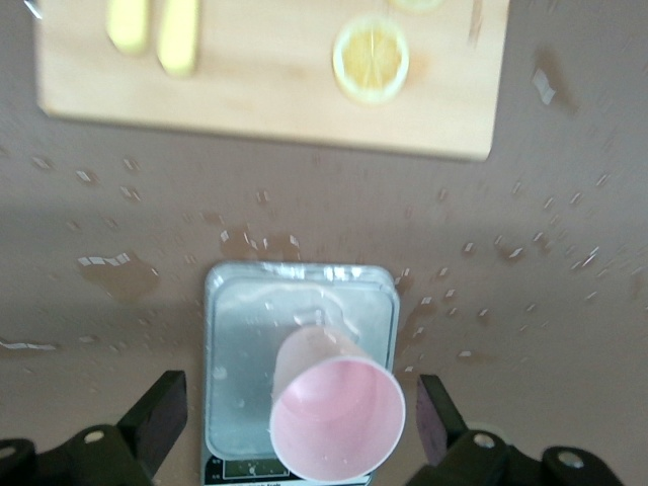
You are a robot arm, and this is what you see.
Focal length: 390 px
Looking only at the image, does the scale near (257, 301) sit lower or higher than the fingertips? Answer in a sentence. In the image, the scale near (257, 301) appears higher than the fingertips.
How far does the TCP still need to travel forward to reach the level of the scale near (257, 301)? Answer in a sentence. The gripper's remaining advance to be level with the scale near (257, 301) is 11.9 cm.
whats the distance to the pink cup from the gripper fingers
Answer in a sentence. The pink cup sits 12.0 cm from the gripper's fingertips.
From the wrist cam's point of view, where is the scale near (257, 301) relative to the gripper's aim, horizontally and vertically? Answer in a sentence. The end effector points straight at the scale near (257, 301) after shifting 4.0 cm to the left and 1.3 cm up.
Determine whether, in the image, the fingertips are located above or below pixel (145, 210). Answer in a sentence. In the image, the fingertips are below pixel (145, 210).
